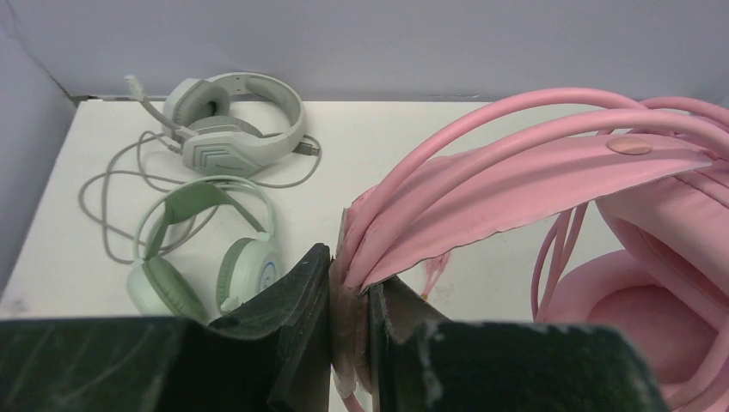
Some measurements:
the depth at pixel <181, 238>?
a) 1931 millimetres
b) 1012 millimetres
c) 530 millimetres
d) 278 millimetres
c
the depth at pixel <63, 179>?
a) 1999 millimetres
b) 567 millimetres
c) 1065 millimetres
b
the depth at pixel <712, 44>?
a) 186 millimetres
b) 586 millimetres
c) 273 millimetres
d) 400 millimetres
b
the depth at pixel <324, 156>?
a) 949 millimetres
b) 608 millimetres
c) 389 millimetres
b
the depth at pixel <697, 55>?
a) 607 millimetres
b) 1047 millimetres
a
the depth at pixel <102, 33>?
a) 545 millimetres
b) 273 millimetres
a
